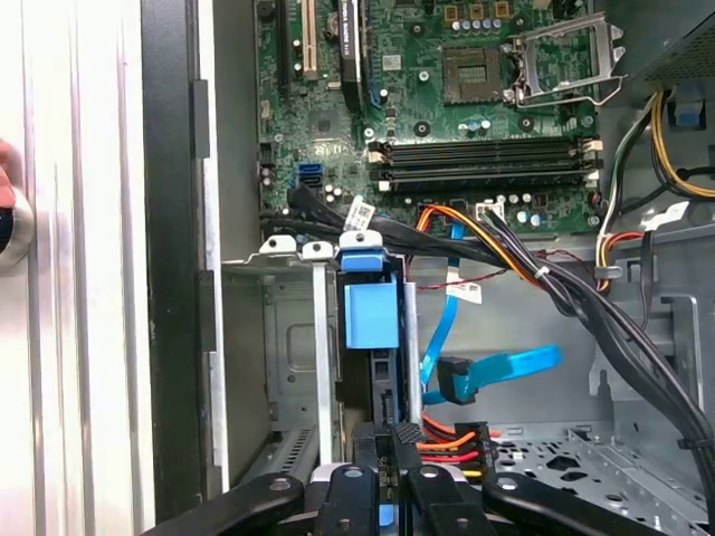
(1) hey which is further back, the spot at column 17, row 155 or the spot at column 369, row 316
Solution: spot at column 17, row 155
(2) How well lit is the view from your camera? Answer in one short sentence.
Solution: The view is brightly lit, with the metal on the left side looking washed out.
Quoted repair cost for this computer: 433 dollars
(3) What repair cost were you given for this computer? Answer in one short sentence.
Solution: The quoted repair cost is 433 dollars.
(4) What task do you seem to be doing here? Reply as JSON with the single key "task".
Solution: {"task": "working on parts inside an open desktop computer case"}
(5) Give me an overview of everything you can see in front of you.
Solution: I'm looking down into an open computer case with a green circuit board at the top and bundles of black and coloured cables running across it. Below the board are metal bays with bright blue plastic parts, and my black gripper reaches in from the bottom edge. A bright, ridged metallic surface fills the left side.
